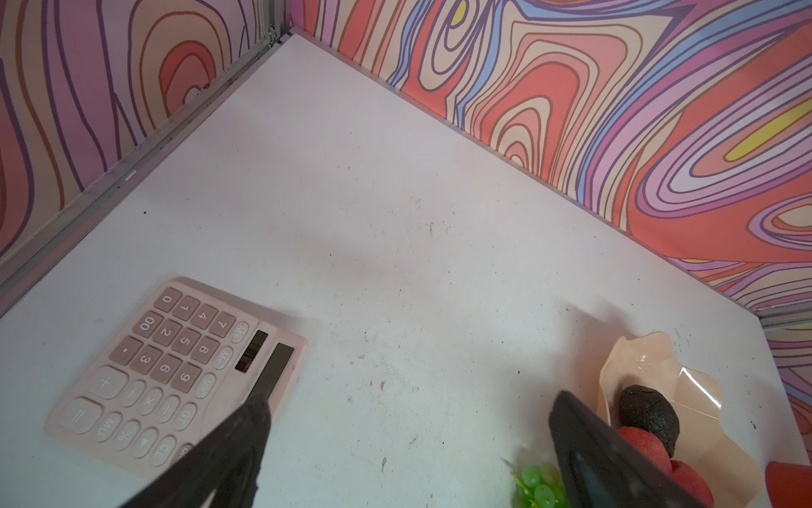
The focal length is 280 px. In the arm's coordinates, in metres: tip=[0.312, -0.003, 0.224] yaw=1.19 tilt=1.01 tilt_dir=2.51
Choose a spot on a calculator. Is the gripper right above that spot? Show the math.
Calculator: pixel (193, 353)
Spot straight below the gripper: (320, 414)
Offset right in the picture ≈ -0.112 m
Offset up in the picture ≈ 0.042 m
Picture right, in the arm's axes = (cos(yaw), sin(yaw)) = (cos(1.19), sin(1.19)) = (0.372, 0.928)
Picture up, in the arm's axes = (-sin(yaw), cos(yaw)) = (-0.928, 0.372)
Move = offset right × picture right + offset up × picture up = -0.112 × (0.372, 0.928) + 0.042 × (-0.928, 0.372) = (-0.081, -0.088) m
Target = tip + move = (0.312, -0.003) + (-0.081, -0.088) = (0.231, -0.091) m
Distance to move = √((-0.081)² + (-0.088)²) = 0.120 m
Lined up (within 0.02 m)? 0.120 ≥ 0.02, so no
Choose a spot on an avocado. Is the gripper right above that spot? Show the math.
Avocado: pixel (644, 408)
Spot straight below the gripper: (320, 414)
Offset right in the picture ≈ 0.406 m
Offset up in the picture ≈ 0.004 m
Picture right, in the arm's axes = (cos(yaw), sin(yaw)) = (cos(1.19), sin(1.19)) = (0.372, 0.928)
Picture up, in the arm's axes = (-sin(yaw), cos(yaw)) = (-0.928, 0.372)
Move = offset right × picture right + offset up × picture up = 0.406 × (0.372, 0.928) + 0.004 × (-0.928, 0.372) = (0.147, 0.378) m
Target = tip + move = (0.312, -0.003) + (0.147, 0.378) = (0.459, 0.375) m
Distance to move = √(0.147² + 0.378²) = 0.406 m
Lined up (within 0.02 m)? 0.406 ≥ 0.02, so no
